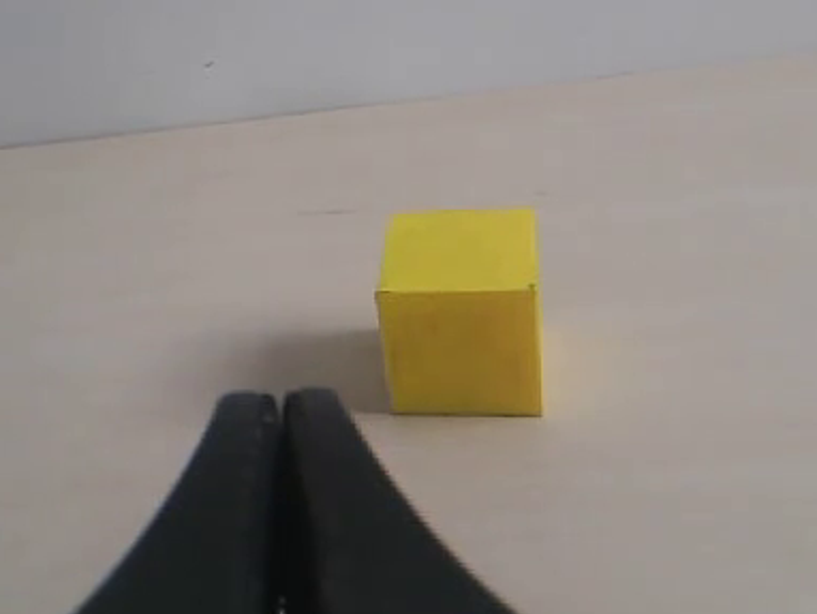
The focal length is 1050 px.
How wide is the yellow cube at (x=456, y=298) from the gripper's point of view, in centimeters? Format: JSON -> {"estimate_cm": 5.6}
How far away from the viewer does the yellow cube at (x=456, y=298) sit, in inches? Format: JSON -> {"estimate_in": 14.8}
